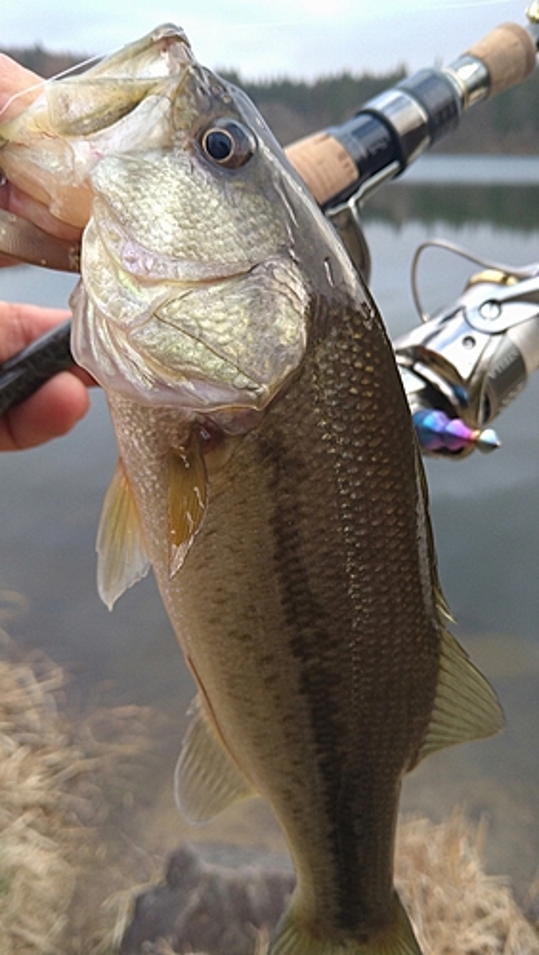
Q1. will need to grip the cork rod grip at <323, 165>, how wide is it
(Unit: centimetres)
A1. 2.6 centimetres

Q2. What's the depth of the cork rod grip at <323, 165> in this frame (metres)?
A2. 0.405 metres

